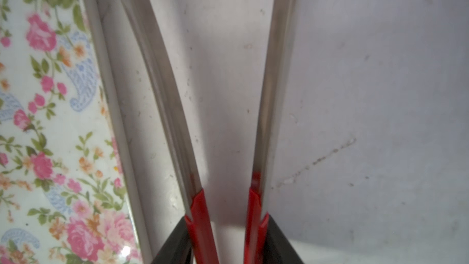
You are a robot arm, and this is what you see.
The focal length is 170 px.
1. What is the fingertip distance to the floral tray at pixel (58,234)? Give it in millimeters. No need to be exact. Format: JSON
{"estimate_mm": 124}
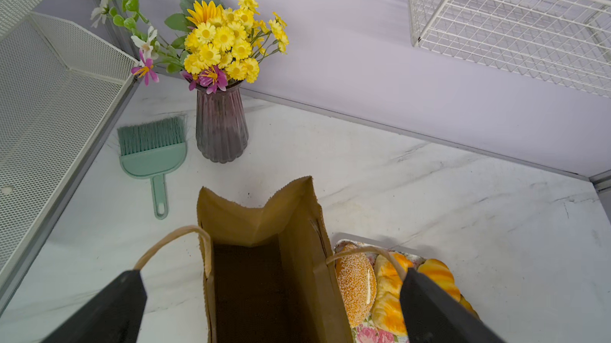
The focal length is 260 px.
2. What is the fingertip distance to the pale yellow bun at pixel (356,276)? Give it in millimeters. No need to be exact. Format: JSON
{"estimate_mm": 366}
